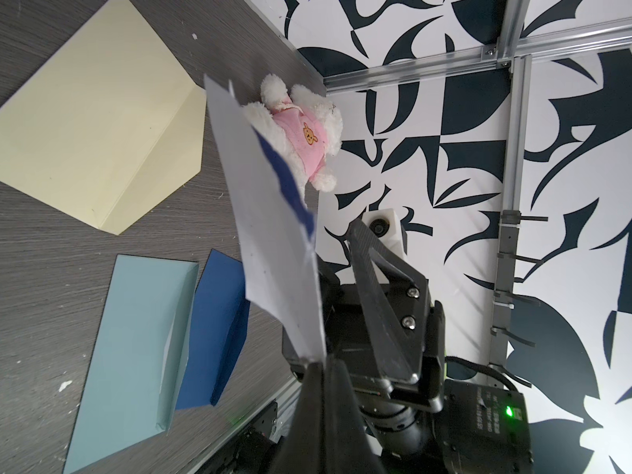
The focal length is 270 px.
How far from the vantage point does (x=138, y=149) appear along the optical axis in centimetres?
32.0

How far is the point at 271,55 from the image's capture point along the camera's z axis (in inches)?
20.35

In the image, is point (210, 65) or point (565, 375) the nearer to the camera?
point (210, 65)

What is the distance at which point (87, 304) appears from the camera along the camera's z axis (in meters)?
0.292

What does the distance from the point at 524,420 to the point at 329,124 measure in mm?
501

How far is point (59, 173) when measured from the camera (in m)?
0.261

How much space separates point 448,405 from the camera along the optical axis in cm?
18.9

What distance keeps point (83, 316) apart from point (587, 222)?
2.706 ft

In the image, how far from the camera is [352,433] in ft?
0.212

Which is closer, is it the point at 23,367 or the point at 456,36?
the point at 23,367

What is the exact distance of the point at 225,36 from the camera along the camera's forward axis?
0.418m

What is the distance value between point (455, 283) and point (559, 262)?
0.198 m

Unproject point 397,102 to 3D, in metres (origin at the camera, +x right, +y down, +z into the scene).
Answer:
(0.217, -0.333, 0.686)

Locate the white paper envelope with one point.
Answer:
(276, 229)

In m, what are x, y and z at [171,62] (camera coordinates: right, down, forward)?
(-0.190, -0.215, 0.344)

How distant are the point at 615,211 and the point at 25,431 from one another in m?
0.905

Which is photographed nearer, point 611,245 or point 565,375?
point 611,245

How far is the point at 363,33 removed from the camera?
0.553m
